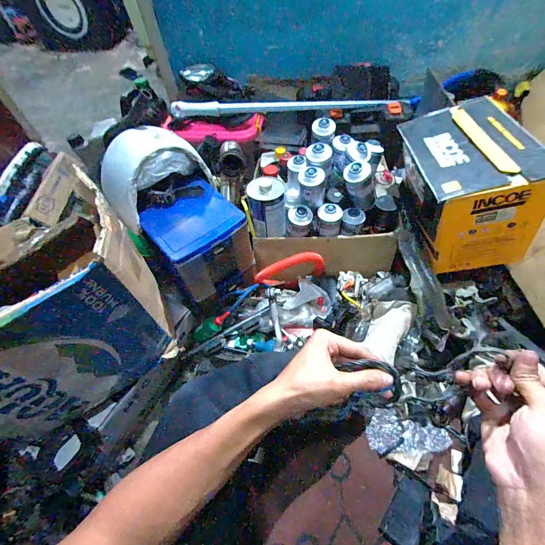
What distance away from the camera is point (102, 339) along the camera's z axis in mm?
462

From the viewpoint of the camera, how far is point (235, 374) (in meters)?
0.700

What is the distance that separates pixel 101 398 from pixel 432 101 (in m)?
1.322

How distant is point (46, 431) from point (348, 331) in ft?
2.105

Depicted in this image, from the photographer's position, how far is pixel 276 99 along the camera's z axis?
102.2 centimetres

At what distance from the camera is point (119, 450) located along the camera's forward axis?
1.916 ft

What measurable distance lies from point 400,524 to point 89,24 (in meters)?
2.728

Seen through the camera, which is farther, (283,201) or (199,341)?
(283,201)

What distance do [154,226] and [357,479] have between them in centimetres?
68.1

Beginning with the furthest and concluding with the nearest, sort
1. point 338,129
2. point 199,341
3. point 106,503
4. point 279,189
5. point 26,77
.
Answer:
point 26,77
point 338,129
point 279,189
point 199,341
point 106,503

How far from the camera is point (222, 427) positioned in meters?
0.298

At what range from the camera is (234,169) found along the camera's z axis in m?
0.883

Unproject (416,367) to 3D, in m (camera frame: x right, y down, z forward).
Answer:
(0.333, 0.220, 0.657)

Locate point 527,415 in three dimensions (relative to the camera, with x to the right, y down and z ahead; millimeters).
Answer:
(211, 119, 235)

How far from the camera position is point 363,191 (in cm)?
72.4

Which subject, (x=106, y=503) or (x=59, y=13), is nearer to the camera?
(x=106, y=503)

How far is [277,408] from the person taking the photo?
0.288m

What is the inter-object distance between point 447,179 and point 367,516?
0.679 meters

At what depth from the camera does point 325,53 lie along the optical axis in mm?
948

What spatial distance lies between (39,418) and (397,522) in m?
0.674

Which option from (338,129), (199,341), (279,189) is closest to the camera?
(199,341)

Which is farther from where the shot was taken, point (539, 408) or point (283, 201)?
point (283, 201)

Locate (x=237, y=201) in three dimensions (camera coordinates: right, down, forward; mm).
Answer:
(-114, -230, 919)
